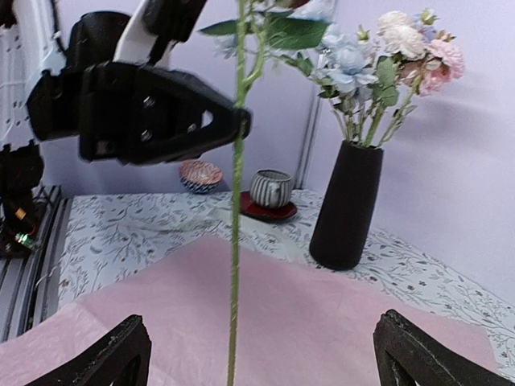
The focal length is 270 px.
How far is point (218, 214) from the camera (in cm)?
58.5
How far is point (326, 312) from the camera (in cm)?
33.8
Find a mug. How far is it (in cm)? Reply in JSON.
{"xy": [272, 185], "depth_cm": 60.3}
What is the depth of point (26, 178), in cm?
31.9
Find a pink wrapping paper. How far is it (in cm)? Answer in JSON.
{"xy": [308, 321], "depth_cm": 31.9}
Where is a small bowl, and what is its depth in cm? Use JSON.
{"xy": [201, 176], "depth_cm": 73.2}
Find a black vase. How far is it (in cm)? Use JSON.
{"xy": [342, 228], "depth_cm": 42.7}
